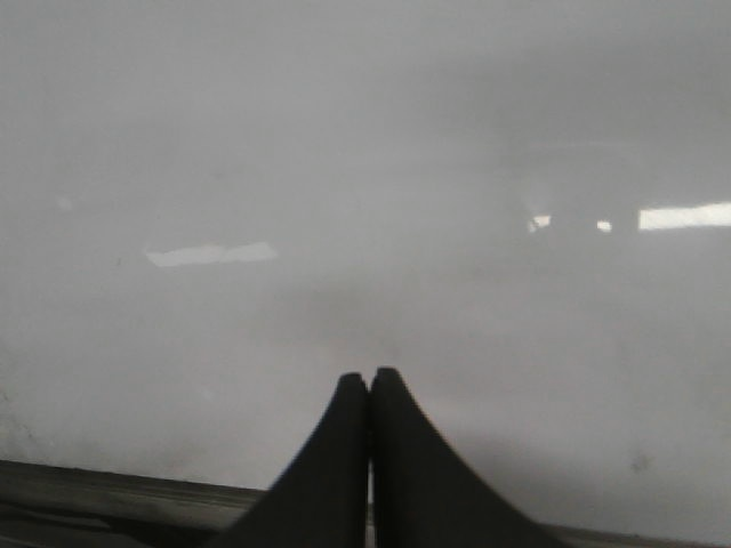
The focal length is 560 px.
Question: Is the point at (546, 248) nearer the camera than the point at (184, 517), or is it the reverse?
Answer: the point at (546, 248)

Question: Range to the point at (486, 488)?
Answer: 7.4 cm

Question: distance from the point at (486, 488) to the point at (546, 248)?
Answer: 12.3 cm

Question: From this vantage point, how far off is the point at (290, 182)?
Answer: 20.7 cm

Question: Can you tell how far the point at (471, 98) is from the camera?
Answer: 18.3 cm

